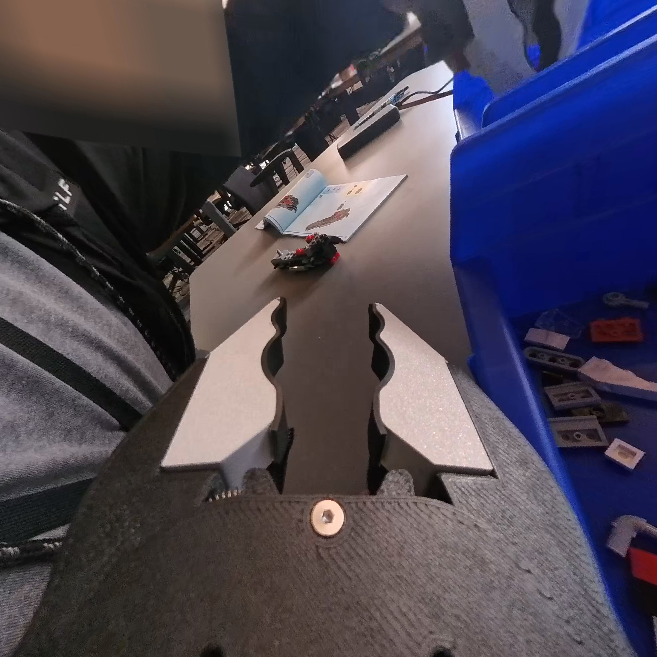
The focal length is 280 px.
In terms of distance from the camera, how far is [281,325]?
13.0 centimetres

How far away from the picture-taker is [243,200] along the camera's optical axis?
53.93 inches

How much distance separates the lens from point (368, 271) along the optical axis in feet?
0.918

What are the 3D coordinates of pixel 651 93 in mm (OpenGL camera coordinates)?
(105, 76, -90)

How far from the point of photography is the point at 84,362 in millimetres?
164

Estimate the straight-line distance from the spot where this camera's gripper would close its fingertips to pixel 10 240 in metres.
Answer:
0.228

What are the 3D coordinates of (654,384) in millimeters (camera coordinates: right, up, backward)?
(127, -22, -108)

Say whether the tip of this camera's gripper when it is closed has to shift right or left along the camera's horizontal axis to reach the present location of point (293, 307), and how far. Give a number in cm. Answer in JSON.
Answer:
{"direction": "left", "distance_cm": 3.9}

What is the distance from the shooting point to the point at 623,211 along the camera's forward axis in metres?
0.115

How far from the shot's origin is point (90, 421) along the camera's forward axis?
159 millimetres

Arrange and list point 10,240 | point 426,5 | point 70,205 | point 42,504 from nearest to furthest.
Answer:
point 42,504
point 426,5
point 10,240
point 70,205

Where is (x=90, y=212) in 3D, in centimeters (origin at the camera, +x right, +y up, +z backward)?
(-20.0, 9.7, -23.2)

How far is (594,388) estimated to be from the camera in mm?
123

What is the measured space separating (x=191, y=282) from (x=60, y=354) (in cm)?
54.3

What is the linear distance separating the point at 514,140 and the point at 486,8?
4.25 inches

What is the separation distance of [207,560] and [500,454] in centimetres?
6.5

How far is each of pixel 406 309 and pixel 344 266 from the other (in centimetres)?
11.8

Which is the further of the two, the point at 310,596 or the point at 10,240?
the point at 10,240

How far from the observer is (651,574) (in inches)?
3.31

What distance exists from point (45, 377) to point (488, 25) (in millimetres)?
299

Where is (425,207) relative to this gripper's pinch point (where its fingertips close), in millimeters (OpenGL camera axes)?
(104, 113, -139)

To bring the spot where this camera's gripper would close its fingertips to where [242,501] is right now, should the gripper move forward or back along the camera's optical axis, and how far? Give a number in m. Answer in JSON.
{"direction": "back", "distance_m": 0.100}

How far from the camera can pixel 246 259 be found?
1.720 ft

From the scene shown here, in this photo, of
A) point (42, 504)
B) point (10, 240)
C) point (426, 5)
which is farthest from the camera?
point (10, 240)

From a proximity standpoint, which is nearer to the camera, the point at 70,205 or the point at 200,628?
the point at 200,628

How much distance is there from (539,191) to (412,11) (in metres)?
0.153

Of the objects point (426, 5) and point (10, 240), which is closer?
point (426, 5)
